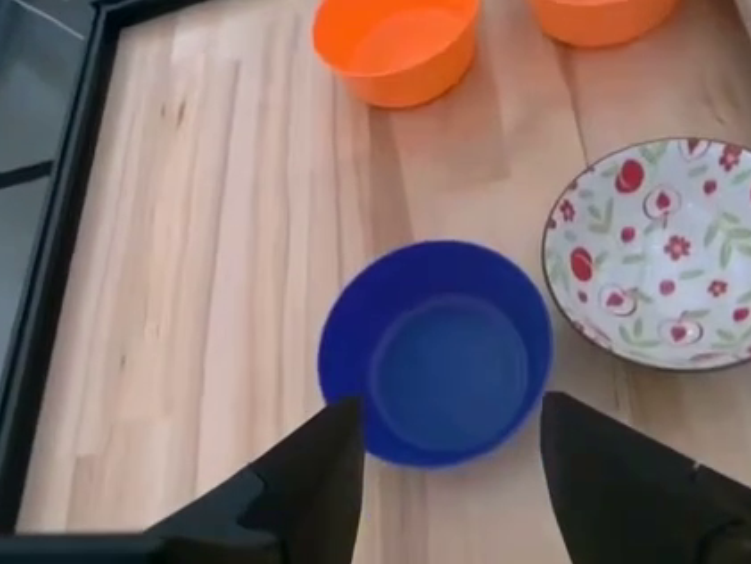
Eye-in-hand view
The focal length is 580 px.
In the gripper's forward direction, the gap from the tips to the blue bowl at (x=436, y=356) measures 8 in.
